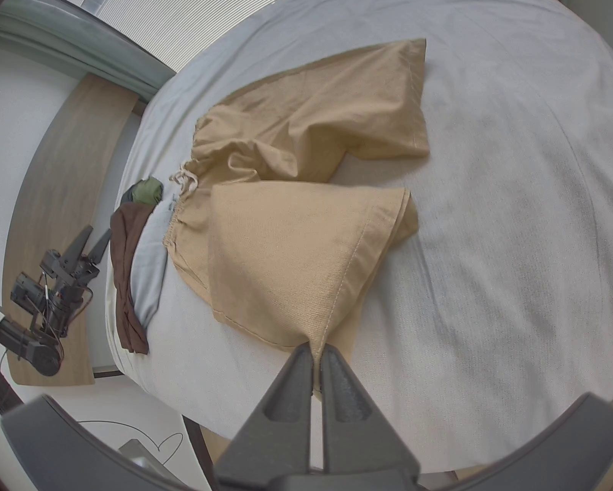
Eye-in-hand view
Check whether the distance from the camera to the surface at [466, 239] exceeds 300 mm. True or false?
False

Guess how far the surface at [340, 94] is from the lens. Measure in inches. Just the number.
7.5

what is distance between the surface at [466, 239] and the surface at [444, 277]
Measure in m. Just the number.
0.041

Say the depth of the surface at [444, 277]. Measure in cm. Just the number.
15.3

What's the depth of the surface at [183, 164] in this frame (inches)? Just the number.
13.4

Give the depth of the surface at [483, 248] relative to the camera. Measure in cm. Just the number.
13.9

